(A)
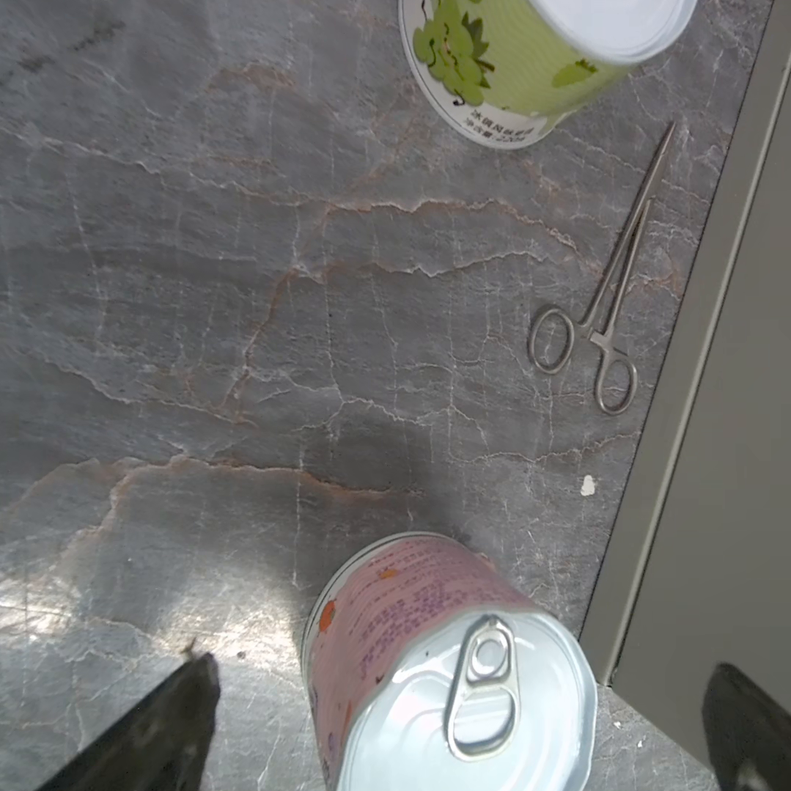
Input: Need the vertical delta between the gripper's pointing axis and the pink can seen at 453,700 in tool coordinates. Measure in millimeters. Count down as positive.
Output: 28
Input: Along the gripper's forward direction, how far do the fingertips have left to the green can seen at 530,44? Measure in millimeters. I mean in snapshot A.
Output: 99
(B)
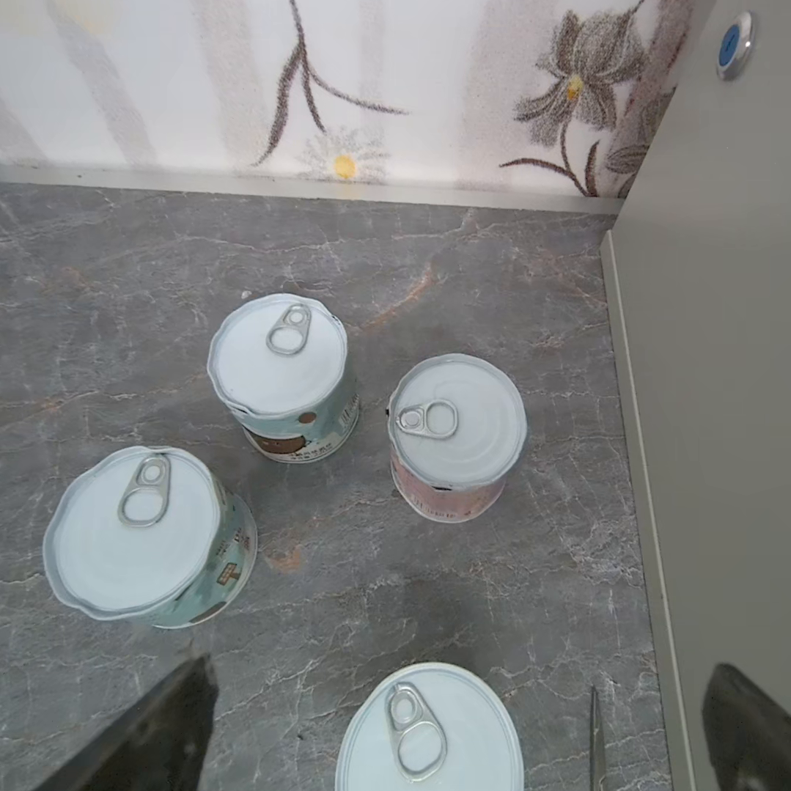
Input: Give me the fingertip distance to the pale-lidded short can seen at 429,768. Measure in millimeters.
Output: 134
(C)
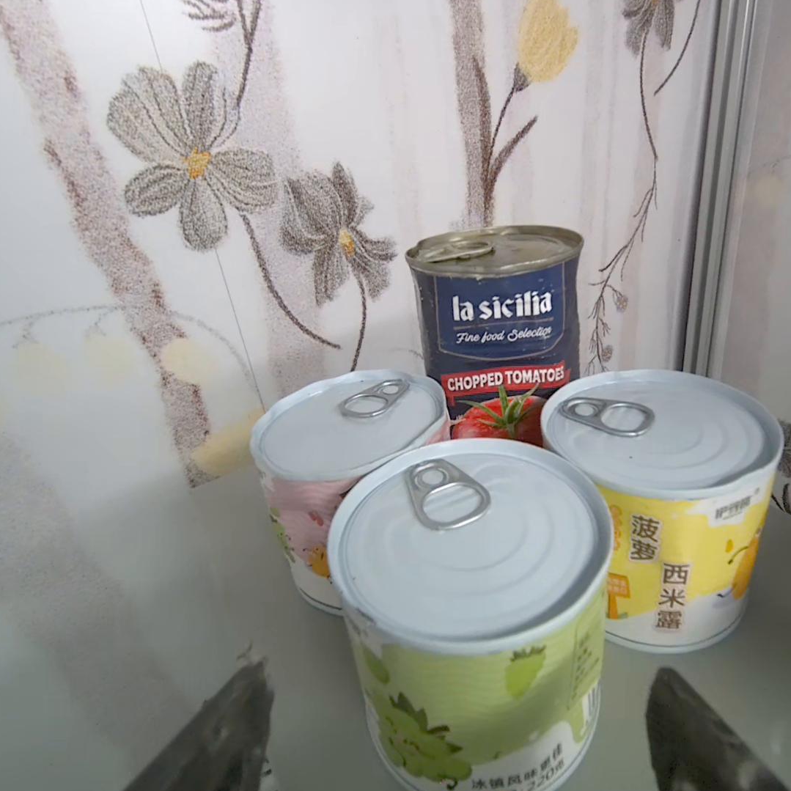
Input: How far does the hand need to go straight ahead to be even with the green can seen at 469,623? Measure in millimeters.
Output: 14
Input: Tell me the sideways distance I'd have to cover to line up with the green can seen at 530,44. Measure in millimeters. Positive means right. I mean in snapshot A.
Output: 22
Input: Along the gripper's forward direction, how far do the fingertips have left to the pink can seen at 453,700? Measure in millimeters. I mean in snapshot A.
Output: 16
